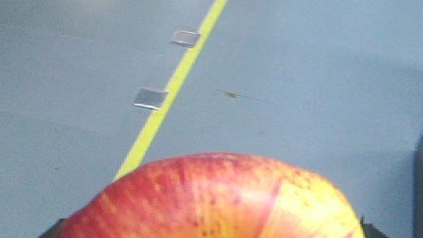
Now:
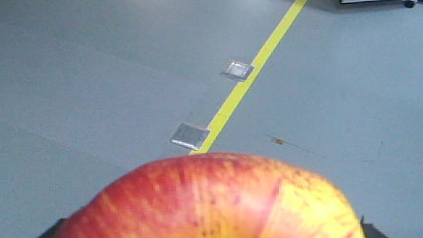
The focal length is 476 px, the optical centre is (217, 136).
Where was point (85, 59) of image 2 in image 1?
[38, 41]
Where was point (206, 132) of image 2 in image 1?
[165, 93]
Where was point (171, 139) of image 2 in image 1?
[133, 103]
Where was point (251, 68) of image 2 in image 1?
[198, 35]
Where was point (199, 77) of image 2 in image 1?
[151, 47]
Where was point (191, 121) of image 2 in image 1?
[149, 86]
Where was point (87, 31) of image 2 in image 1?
[35, 15]
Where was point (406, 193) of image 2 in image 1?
[345, 125]
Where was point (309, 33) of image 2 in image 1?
[246, 0]
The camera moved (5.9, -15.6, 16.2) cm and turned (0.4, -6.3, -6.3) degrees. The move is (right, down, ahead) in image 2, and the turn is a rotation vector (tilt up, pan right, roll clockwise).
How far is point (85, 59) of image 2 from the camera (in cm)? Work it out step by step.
In image 1: (38, 41)
Lens distortion: small
Without the rotation = (38, 41) rotated by (-0.4, 6.3, 6.3) degrees = (106, 32)
Parallax in y = 32 - 59 = -27 px
Pixels from centre = 32 - 136 = -104 px
Depth = (focal length · move down - pixels from centre · move ahead) / parallax = (476 · (-15.6) - (-104) · 16.2) / (-27) = (-7425.6 - (-1684.8)) / (-27) = -5740.8 / (-27) = 212.6 cm
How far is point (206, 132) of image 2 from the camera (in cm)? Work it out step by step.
In image 1: (165, 93)
Lens distortion: small
Without the rotation = (165, 93) rotated by (-0.4, 6.3, 6.3) degrees = (222, 94)
Parallax in y = 94 - 132 = -38 px
Pixels from centre = 94 - 136 = -42 px
Depth = (focal length · move down - pixels from centre · move ahead) / parallax = (476 · (-15.6) - (-42) · 16.2) / (-38) = (-7425.6 - (-680.4)) / (-38) = -6745.2 / (-38) = 177.5 cm
